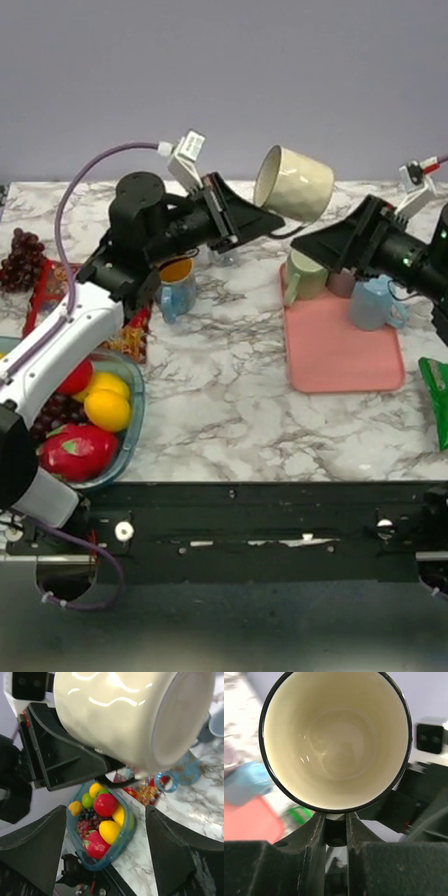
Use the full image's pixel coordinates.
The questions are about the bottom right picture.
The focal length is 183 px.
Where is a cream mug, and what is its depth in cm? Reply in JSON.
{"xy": [334, 737], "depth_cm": 14.7}
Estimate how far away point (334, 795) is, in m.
0.133
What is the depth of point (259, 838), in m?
0.472
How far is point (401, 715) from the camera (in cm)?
11.1
